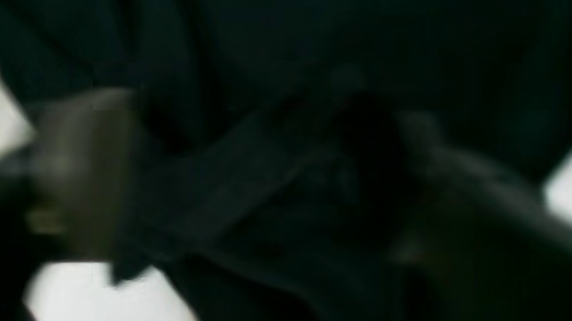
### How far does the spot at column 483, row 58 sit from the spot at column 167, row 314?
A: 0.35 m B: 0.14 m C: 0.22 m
C: 0.22 m

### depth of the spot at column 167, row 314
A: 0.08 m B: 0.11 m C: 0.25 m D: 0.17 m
C: 0.25 m

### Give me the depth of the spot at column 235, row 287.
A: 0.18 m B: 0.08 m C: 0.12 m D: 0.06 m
A: 0.18 m

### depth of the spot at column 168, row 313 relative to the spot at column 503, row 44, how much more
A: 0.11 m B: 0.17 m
A: 0.11 m

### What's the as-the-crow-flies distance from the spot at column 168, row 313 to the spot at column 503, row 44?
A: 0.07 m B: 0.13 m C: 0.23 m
C: 0.23 m

